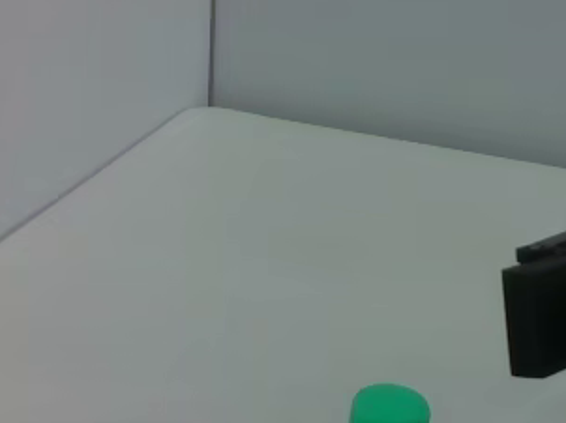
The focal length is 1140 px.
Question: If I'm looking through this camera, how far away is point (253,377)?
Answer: 50.9 cm

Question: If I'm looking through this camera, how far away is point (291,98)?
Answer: 82.3 cm

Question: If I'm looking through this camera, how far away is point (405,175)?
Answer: 74.4 cm

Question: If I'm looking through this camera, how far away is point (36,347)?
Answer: 51.9 cm

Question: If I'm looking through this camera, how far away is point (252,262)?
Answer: 61.3 cm

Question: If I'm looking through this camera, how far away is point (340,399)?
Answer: 49.9 cm

